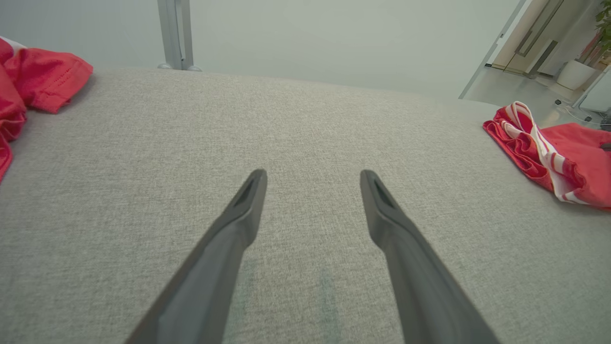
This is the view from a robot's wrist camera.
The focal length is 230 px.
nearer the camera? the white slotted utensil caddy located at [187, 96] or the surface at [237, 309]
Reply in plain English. I don't see a white slotted utensil caddy.
How far back from the lens is the grey fabric-covered desk located at [296, 124], in centimetres? Reply in plain English. I'd say 24.1 centimetres.
Give me the depth of the surface at [54, 163]. Use centimetres. Reply in plain English. Close to 15.0 centimetres.
What distance separates the metal post located at [175, 33] from the camera, in centimetres? Reply in plain English. I'd say 52.8 centimetres.
